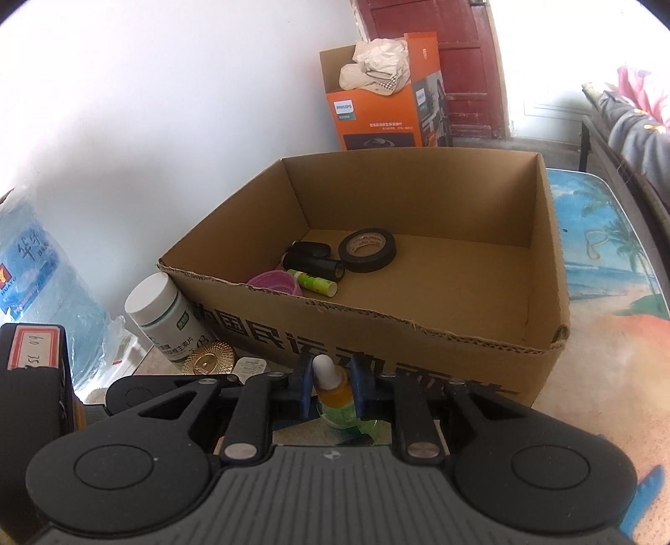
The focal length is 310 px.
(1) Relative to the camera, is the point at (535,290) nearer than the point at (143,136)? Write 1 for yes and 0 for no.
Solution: 1
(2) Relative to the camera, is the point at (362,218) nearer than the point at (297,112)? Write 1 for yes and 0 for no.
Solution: 1
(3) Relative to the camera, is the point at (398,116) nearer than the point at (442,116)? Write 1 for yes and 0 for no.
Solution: 1
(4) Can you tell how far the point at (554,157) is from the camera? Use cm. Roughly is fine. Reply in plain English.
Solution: The point at (554,157) sits about 127 cm away.
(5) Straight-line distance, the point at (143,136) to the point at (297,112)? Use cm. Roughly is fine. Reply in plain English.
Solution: The distance is about 71 cm.
